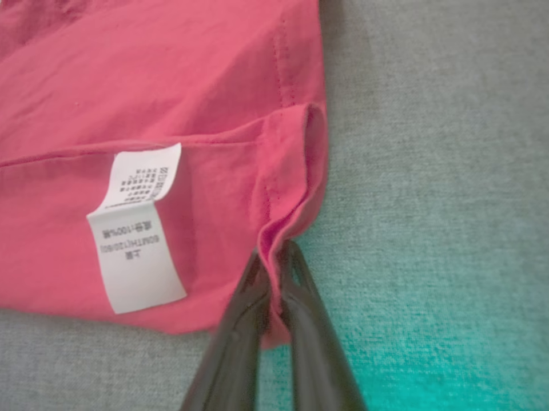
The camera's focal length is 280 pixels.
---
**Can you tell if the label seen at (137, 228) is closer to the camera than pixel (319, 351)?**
No

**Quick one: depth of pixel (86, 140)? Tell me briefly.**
That's 13.4 cm.

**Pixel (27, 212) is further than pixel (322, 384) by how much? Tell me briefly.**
It's 6.9 cm farther away.

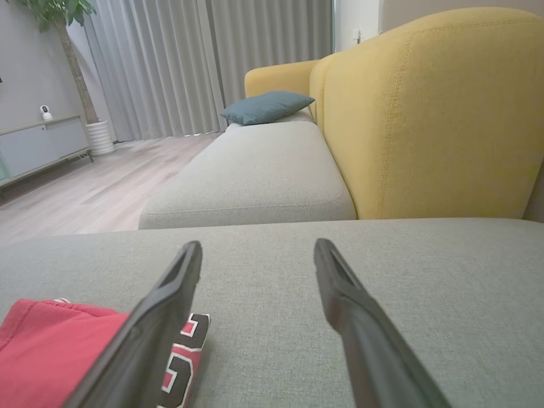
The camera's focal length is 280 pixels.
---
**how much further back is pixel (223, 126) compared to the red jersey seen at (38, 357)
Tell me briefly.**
by 358.5 cm

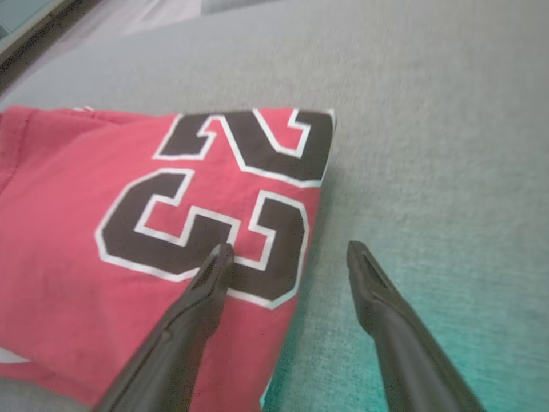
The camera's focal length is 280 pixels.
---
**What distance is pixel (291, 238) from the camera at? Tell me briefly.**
That's 10.3 cm.

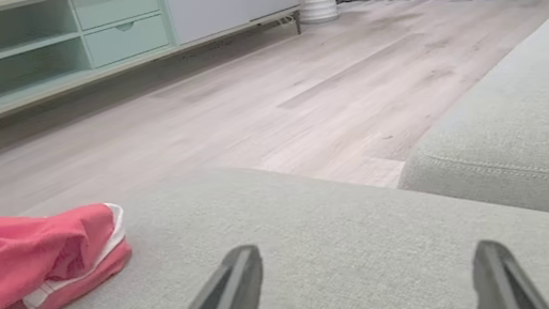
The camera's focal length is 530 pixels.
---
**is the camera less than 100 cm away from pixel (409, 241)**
Yes

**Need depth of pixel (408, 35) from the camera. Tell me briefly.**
That's 283.3 cm.

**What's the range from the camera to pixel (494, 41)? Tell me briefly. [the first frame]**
Around 12.3 cm.

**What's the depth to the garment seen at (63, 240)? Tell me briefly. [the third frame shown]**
The camera is 11.4 cm from the garment seen at (63, 240).

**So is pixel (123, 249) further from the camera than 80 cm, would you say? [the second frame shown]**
No

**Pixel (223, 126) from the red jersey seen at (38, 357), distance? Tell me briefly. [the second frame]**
Somewhere around 379.9 cm.

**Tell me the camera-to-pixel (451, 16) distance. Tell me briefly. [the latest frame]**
Around 315.7 cm.

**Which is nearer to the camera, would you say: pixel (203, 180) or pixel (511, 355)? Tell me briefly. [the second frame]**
The nearer one is pixel (511, 355).

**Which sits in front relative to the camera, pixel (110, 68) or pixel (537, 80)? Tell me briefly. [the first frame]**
Pixel (537, 80) is nearer the lens.

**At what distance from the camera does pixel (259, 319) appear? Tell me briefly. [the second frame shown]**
The depth is 27.9 cm.

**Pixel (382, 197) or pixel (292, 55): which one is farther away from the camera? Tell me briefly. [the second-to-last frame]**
Pixel (292, 55).

